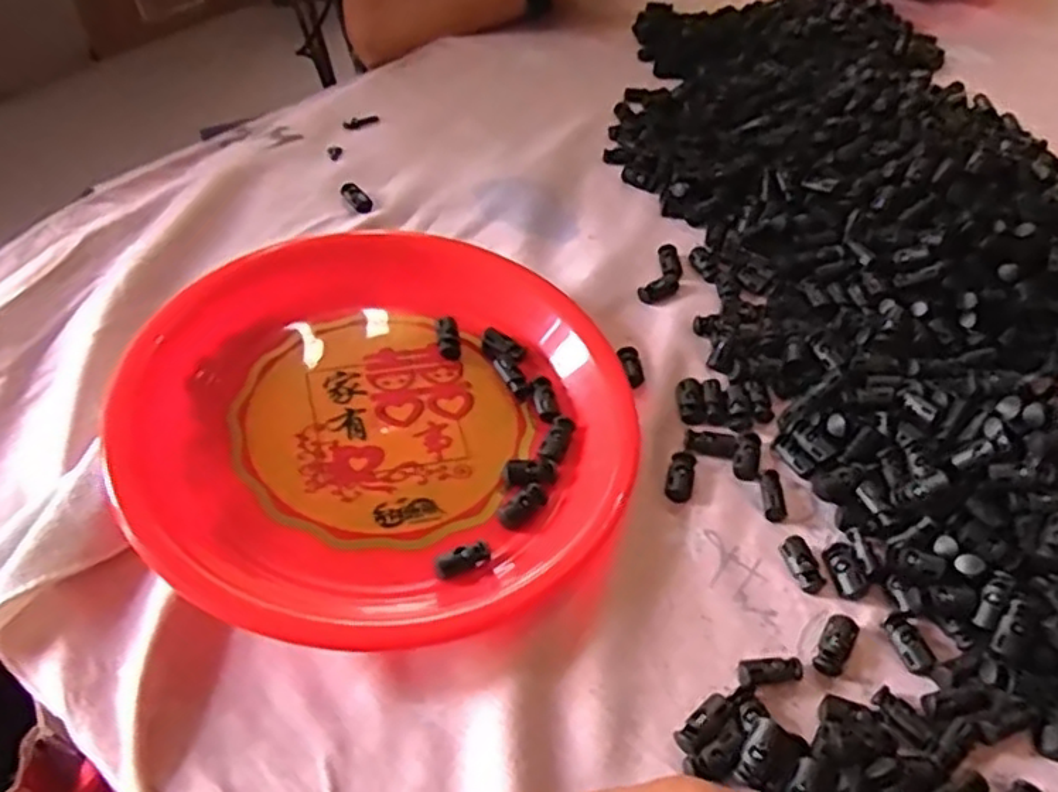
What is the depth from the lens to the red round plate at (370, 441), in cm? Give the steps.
Edge pixels: (100, 441), (639, 441)
True size across the line of sight ≈ 28.6 cm
Size in pixels = 639 - 100 = 539 px
Focal length ≈ 810 px
Depth = focal length * true size / size in pixels = 810 * 28.6 / 539 = 43.0 cm
